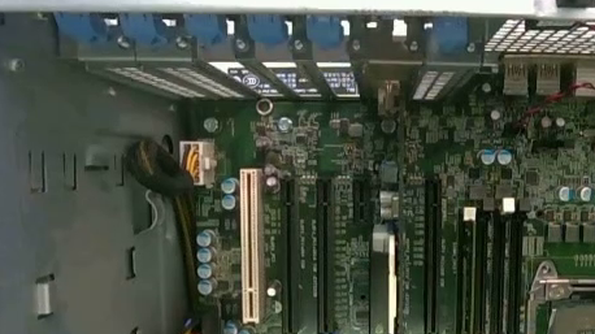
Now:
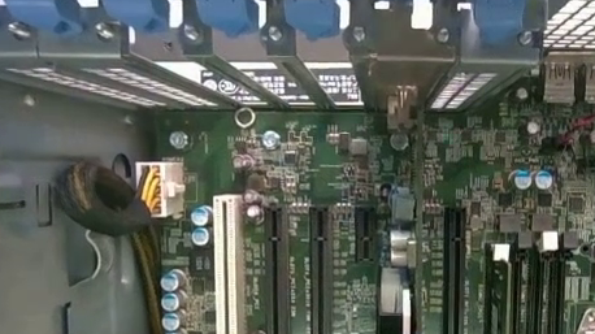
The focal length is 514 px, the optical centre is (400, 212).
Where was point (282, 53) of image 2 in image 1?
[303, 58]
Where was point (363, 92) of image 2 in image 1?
[359, 86]
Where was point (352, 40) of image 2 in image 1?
[351, 49]
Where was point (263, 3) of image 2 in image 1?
[290, 23]
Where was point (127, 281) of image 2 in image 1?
[170, 237]
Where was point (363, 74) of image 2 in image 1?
[358, 72]
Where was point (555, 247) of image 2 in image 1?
[512, 210]
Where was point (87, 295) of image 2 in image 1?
[145, 243]
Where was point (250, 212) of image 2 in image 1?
[268, 182]
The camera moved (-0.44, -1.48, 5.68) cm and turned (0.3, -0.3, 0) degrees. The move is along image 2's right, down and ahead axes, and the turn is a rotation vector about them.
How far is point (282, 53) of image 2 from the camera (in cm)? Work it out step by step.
Match in image 1: (303, 58)
Lens distortion: small
Without the rotation = (303, 58) rotated by (-0.3, 0.3, 0) degrees = (306, 61)
Parallax in x = 306 − 282 = 24 px
Pixels from centre = 306 − 400 = -94 px
Depth = (focal length × move right − pixels from centre × move ahead) ÷ parallax = (514 × (-0.44) − (-94) × 5.68) ÷ 24 = (-226.16 − (-533.92)) ÷ 24 = 307.76 ÷ 24 = 12.8 cm
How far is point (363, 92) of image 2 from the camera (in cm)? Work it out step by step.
Match in image 1: (359, 86)
Lens distortion: small
Without the rotation = (359, 86) rotated by (-0.3, 0.3, 0) degrees = (362, 89)
Parallax in y = 89 − 92 = -3 px, too small to triangulate
Estimated depth ≈ 18.3 cm
